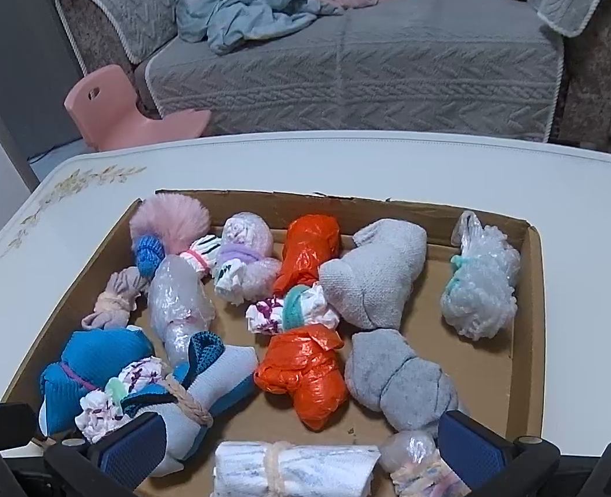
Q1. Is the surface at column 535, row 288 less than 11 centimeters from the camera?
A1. No.

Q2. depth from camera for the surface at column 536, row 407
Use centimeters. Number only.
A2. 16.5

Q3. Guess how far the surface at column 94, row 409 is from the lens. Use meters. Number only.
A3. 0.202

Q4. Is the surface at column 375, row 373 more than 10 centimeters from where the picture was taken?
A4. Yes.

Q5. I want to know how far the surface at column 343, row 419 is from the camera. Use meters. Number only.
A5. 0.207

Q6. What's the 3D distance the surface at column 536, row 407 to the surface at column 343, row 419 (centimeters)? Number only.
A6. 9.7

